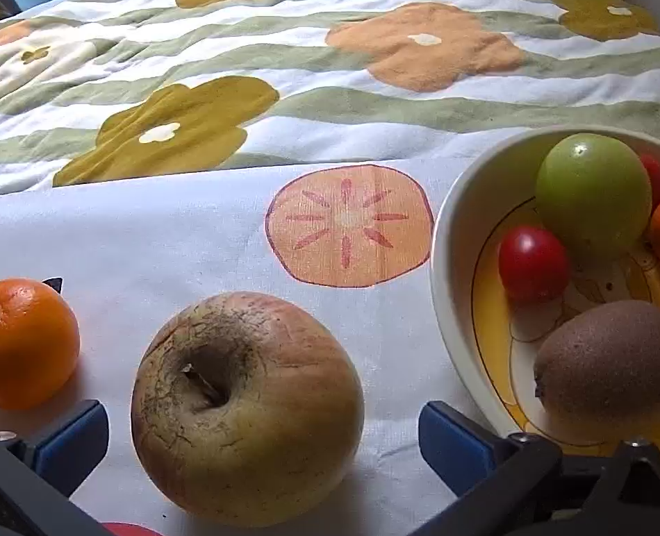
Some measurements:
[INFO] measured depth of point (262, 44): 29 inches
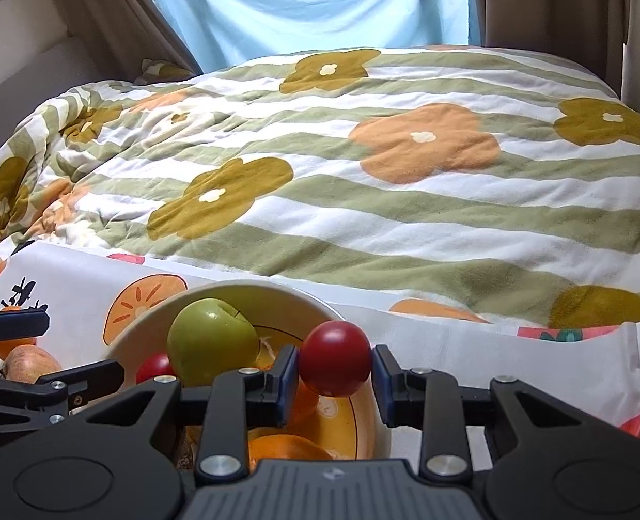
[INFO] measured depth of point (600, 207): 18 inches
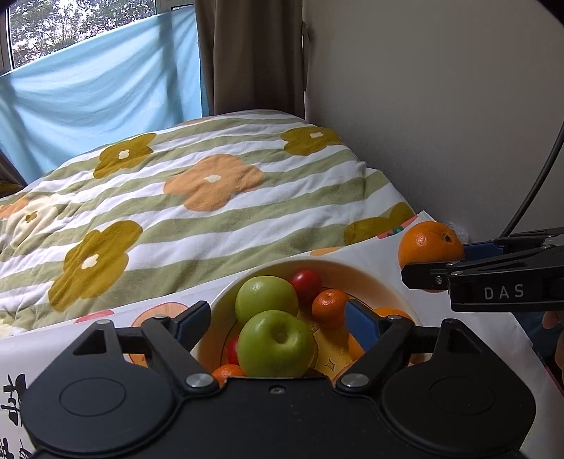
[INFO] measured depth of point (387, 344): 3 inches
